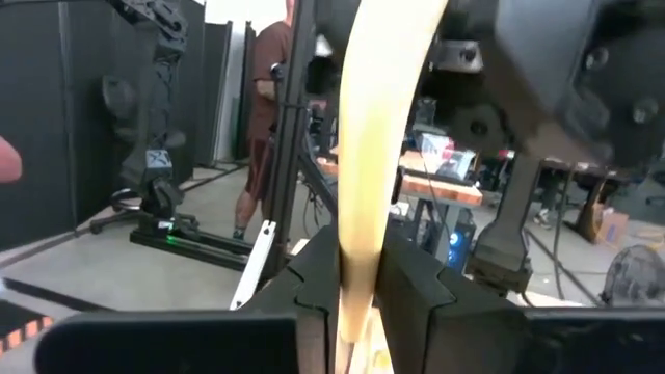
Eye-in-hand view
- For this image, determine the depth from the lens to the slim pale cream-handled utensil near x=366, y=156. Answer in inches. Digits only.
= 2.9
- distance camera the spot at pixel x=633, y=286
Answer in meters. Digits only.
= 1.981
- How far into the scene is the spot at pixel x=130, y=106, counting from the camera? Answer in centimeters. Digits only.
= 228.8
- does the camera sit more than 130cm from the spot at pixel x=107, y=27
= yes
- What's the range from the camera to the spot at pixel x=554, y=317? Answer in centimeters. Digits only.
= 3.5
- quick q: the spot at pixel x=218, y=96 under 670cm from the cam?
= yes
